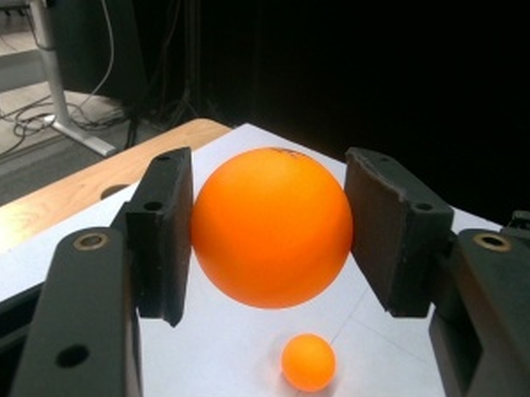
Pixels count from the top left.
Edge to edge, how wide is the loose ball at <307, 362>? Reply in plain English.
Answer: 39 millimeters or so.
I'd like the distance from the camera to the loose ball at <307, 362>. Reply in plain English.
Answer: The camera is 271 millimeters from the loose ball at <307, 362>.
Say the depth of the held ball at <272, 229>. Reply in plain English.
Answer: Its depth is about 90 millimeters.
